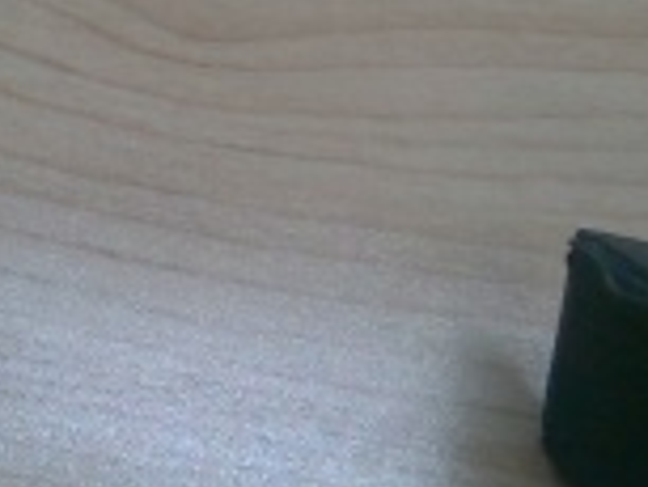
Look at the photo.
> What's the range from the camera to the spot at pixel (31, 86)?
about 11.9 centimetres
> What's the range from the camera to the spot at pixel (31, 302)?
about 10.6 centimetres
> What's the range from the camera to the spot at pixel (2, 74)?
about 11.9 centimetres
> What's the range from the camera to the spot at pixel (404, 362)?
about 11.3 centimetres
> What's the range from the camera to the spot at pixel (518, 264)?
about 12.3 centimetres
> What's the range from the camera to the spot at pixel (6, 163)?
about 11.3 centimetres
